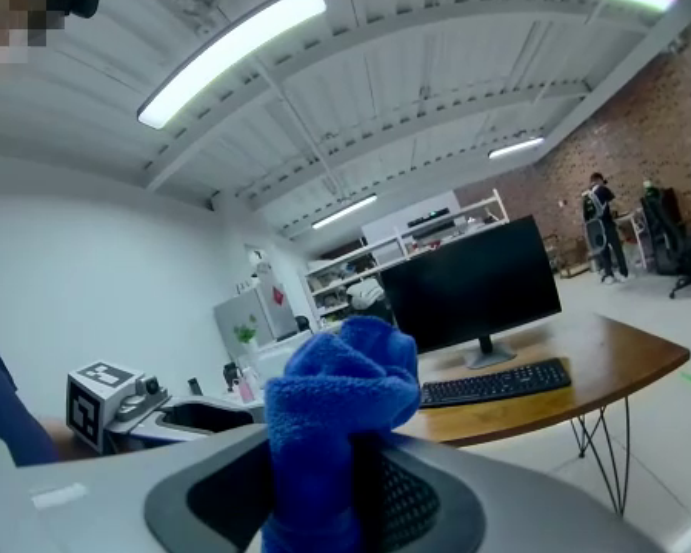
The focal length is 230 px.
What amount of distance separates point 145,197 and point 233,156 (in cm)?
100.4

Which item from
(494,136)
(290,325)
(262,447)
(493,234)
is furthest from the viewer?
(494,136)

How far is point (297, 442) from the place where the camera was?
2.62 inches

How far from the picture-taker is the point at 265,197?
3139mm

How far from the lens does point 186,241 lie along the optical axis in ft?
6.607

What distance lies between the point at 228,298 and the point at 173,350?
90.1cm

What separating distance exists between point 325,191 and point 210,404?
3935mm

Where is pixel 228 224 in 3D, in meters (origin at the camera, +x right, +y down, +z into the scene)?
(-1.382, -0.665, 2.595)

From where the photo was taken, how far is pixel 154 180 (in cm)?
167.0

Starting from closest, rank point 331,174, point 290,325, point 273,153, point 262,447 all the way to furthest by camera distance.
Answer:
1. point 262,447
2. point 290,325
3. point 273,153
4. point 331,174

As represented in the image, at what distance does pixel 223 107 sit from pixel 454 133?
3.336 metres

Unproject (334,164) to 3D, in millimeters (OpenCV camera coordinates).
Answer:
(-119, -1462, 2947)

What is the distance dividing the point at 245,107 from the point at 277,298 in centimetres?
162.4

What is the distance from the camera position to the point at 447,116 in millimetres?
2696

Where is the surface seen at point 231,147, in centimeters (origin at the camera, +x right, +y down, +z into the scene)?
(-111.8, -136.3, 211.6)

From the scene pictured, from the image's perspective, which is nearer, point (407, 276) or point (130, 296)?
point (407, 276)

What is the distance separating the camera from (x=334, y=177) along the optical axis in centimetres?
320.0

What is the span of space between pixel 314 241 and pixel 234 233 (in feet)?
6.815

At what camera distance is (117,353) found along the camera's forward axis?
1021mm

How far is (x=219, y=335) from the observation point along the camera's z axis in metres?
1.949

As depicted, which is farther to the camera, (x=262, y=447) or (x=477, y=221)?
(x=477, y=221)

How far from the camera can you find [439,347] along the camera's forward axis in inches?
33.23
